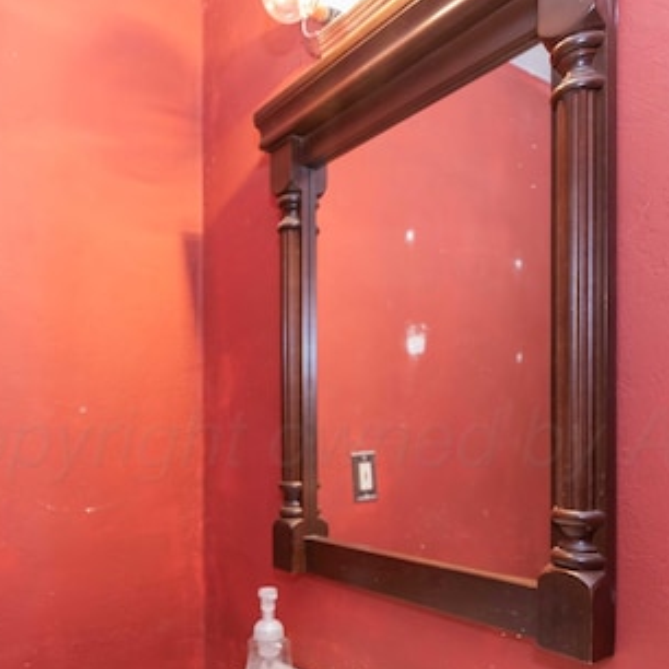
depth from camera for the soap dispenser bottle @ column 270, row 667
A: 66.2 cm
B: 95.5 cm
B: 95.5 cm

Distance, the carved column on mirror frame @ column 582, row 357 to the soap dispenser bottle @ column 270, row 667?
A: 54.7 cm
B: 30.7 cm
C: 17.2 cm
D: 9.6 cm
A: 54.7 cm

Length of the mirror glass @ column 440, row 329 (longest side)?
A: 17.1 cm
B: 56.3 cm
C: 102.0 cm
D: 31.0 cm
B: 56.3 cm

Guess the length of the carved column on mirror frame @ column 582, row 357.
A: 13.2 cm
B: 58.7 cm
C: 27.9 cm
B: 58.7 cm

